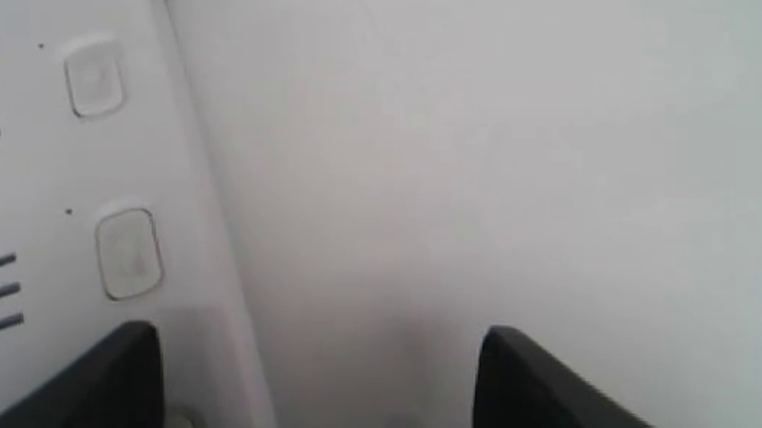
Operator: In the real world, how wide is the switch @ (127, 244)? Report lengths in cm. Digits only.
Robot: 1.1
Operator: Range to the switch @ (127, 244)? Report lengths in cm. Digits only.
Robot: 14.1
